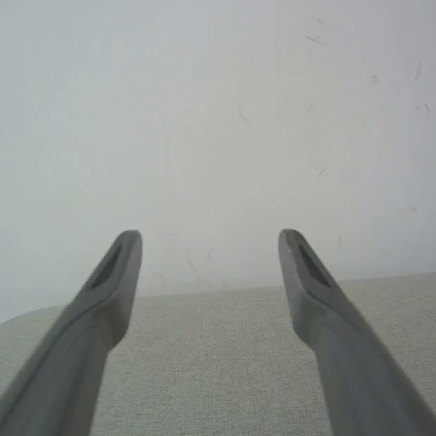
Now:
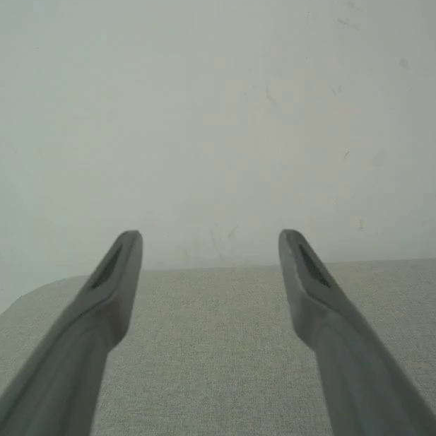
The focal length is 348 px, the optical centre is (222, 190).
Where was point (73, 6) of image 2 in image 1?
[34, 25]
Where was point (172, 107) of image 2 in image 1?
[143, 127]
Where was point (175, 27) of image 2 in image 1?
[143, 46]
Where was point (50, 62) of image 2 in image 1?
[12, 83]
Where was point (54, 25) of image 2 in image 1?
[14, 45]
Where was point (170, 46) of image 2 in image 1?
[138, 65]
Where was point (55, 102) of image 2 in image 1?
[18, 125]
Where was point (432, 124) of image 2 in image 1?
[407, 139]
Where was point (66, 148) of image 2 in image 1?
[31, 173]
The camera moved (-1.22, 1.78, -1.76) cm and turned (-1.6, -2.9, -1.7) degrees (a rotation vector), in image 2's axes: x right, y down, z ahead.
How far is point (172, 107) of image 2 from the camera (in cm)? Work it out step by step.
Same point in image 1: (143, 127)
Lens distortion: small
With the camera's turn undone = (143, 127) rotated by (1.6, 2.9, 1.7) degrees = (163, 116)
Disparity in x = 163 − 172 = -9 px, too small to triangulate
Depth ≈ 53.8 cm
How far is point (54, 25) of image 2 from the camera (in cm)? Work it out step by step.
Same point in image 1: (14, 45)
Lens distortion: small
With the camera's turn undone = (14, 45) rotated by (1.6, 2.9, 1.7) degrees = (39, 32)
Disparity in x = 39 − 54 = -15 px
Pixels from centre = 39 − 222 = -183 px
Depth = (focal length × move right − pixels from centre × move ahead) / disparity = (348 × (-1.22) − (-183) × (-1.76)) / (-15) = (-424.56 − 322.08) / (-15) = -746.64 / (-15) = 49.8 cm
